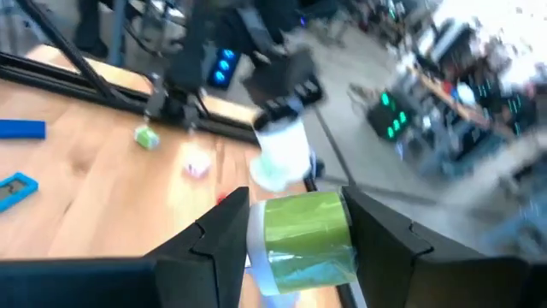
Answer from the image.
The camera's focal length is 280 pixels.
Prompt: Checking: how far is the spot at column 138, row 62 from my camera right now? Tell me briefly.
Response: The spot at column 138, row 62 sits about 2.19 m away.

Prompt: For my depth test, please say which of the spot at column 476, row 198 and the spot at column 238, row 139 is the farther object. Tell me briefly.
Response: The spot at column 476, row 198 is farther.

Prompt: how far away is the spot at column 234, row 229 from the camera in this shot
Tell me briefly.
Response: 0.08 m or so.

